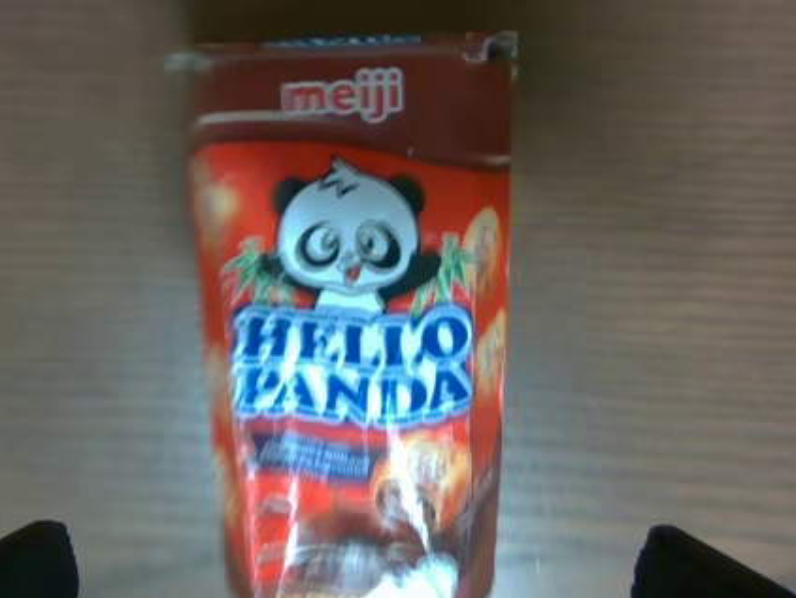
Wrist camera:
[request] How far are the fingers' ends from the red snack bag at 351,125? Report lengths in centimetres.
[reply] 8.2
